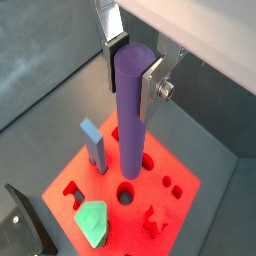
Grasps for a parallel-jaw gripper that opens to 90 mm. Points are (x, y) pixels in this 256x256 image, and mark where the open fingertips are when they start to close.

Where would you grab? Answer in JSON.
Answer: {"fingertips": [[144, 203], [164, 240]]}

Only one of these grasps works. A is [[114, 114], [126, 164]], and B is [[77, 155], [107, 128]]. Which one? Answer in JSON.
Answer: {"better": "B", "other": "misses"}

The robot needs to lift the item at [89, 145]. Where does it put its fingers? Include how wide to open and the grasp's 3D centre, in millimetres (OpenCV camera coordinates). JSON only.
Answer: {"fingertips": [[90, 118], [97, 170]], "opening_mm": 80, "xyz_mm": [-55, 20, 277]}

